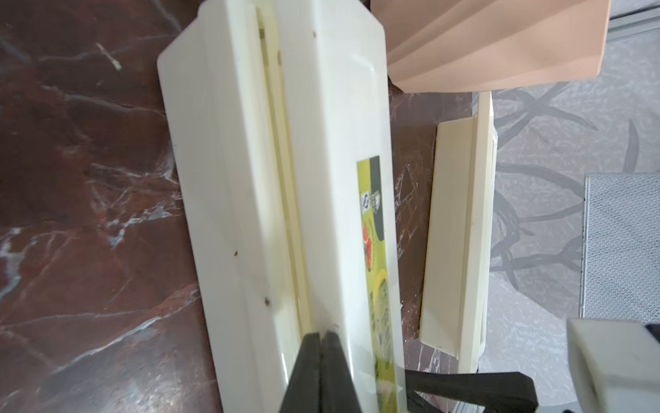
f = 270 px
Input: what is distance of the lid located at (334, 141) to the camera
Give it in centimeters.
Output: 8.8 cm.
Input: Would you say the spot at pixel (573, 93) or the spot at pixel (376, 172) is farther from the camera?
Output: The spot at pixel (573, 93).
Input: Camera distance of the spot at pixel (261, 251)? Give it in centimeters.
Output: 10.4 cm.
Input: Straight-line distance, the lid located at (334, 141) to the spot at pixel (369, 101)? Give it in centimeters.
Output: 3.7 cm.
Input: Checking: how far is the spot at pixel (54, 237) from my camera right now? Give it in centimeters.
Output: 11.1 cm.
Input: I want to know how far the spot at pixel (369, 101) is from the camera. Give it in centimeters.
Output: 11.5 cm.
